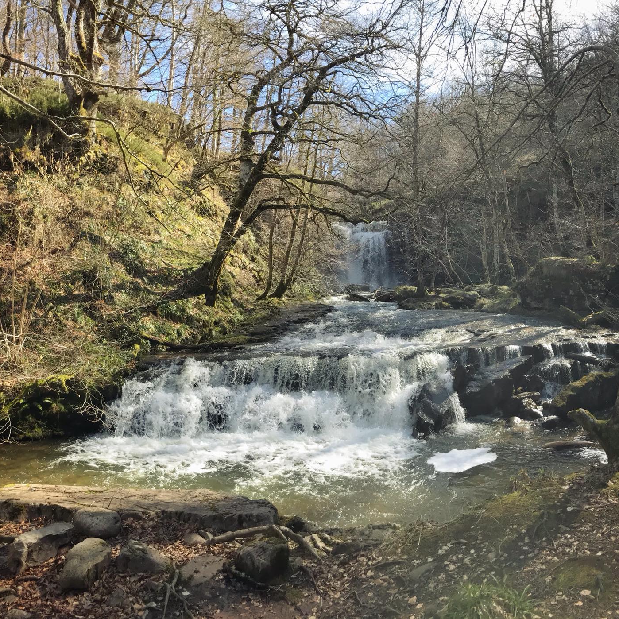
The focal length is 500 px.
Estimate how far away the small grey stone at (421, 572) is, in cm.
378.1
